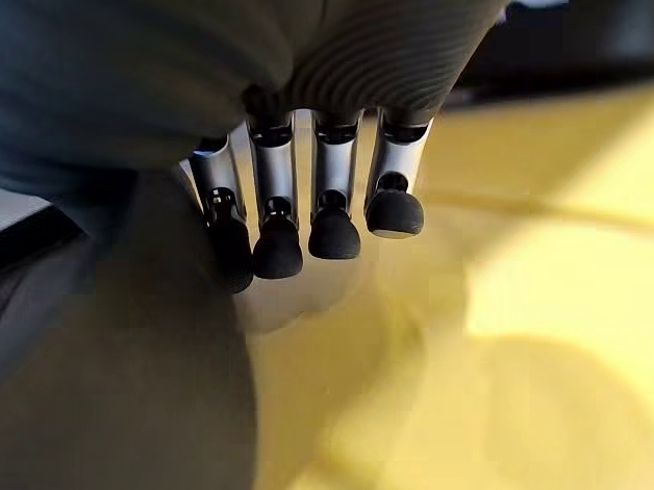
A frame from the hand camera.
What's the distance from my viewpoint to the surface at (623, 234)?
15 centimetres
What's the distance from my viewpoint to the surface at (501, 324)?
14 centimetres
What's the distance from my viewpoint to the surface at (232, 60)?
5 centimetres
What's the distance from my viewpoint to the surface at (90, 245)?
7 centimetres
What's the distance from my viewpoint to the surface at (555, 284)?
15 centimetres
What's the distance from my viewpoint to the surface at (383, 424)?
13 centimetres
